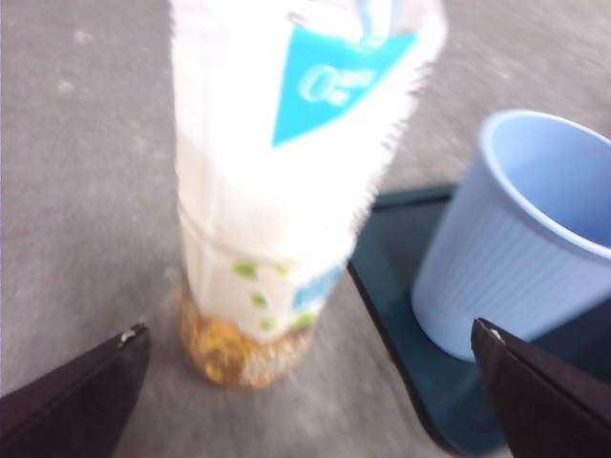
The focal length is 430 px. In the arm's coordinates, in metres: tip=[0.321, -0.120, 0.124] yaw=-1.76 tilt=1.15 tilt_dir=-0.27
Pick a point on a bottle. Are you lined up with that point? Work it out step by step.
Bottle: at (296, 91)
Where the gripper would land if it went straight down: (280, 450)
Gap right in the picture ~ -0.014 m (measured in the arm's xy plane; from this camera angle, the point appears right of the landing spot)
Gap up in the picture ~ 0.017 m
Picture right, in the arm's axes = (cos(yaw), sin(yaw)) = (cos(-1.76), sin(-1.76)) = (-0.188, -0.982)
Picture up, in the arm's axes = (-sin(yaw), cos(yaw)) = (0.982, -0.188)
Move = gap right * picture right + gap up * picture up = -0.014 * (-0.188, -0.982) + 0.017 * (0.982, -0.188) = (0.019, 0.011) m
Target = tip + move = (0.321, -0.120) + (0.019, 0.011) = (0.340, -0.109) m
Distance to move = sqrt(0.019**2 + 0.011**2) = 0.022 m
Lined up (within 0.02 m)? 0.022 >= 0.02, so no
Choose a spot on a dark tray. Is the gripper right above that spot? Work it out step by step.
Dark tray: at (444, 385)
Where the gripper would land if it went straight down: (280, 450)
Gap right in the picture ~ 0.080 m
Gap up in the picture ~ 0.033 m
Picture right, in the arm's axes = (cos(yaw), sin(yaw)) = (cos(-1.76), sin(-1.76)) = (-0.188, -0.982)
Picture up, in the arm's axes = (-sin(yaw), cos(yaw)) = (0.982, -0.188)
Move = gap right * picture right + gap up * picture up = 0.080 * (-0.188, -0.982) + 0.033 * (0.982, -0.188) = (0.017, -0.085) m
Target = tip + move = (0.321, -0.120) + (0.017, -0.085) = (0.338, -0.205) m
Distance to move = sqrt(0.017**2 + (-0.085)**2) = 0.087 m
Lined up (within 0.02 m)? 0.087 >= 0.02, so no
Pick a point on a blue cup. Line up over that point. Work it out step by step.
Blue cup: at (518, 257)
Where the gripper would land if it went straight down: (280, 450)
Gap right in the picture ~ 0.077 m
Gap up in the picture ~ 0.042 m
Picture right, in the arm's axes = (cos(yaw), sin(yaw)) = (cos(-1.76), sin(-1.76)) = (-0.188, -0.982)
Picture up, in the arm's axes = (-sin(yaw), cos(yaw)) = (0.982, -0.188)
Move = gap right * picture right + gap up * picture up = 0.077 * (-0.188, -0.982) + 0.042 * (0.982, -0.188) = (0.027, -0.084) m
Target = tip + move = (0.321, -0.120) + (0.027, -0.084) = (0.348, -0.204) m
Distance to move = sqrt(0.027**2 + (-0.084)**2) = 0.088 m
Lined up to begin with (within 0.02 m)? 0.088 >= 0.02, so no
